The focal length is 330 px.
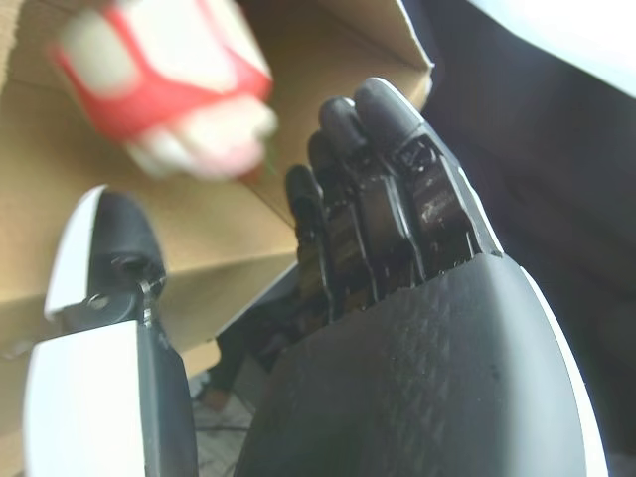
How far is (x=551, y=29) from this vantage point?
0.908 feet

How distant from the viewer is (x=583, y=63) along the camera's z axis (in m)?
0.279

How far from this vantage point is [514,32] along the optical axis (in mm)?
302
